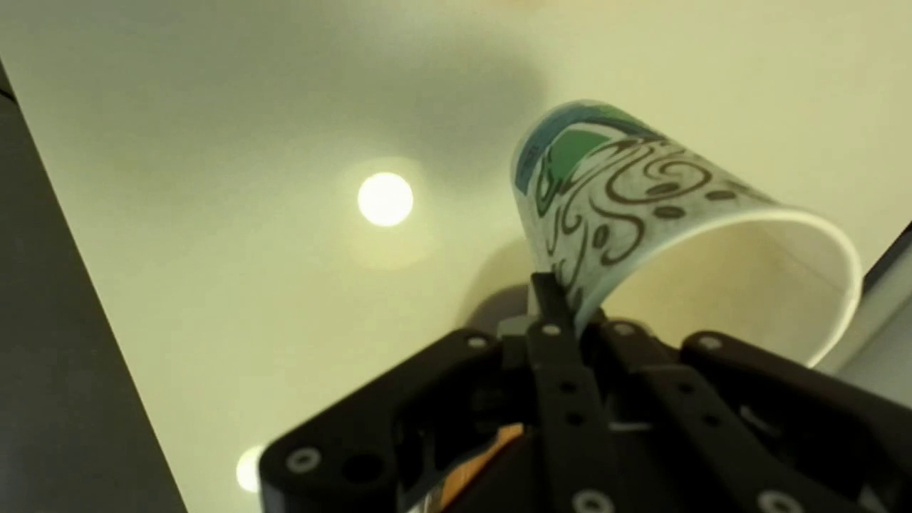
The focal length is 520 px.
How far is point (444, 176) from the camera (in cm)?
33.3
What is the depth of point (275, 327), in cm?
38.9
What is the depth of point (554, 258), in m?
0.162
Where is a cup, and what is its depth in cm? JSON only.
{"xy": [670, 246], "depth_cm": 12.6}
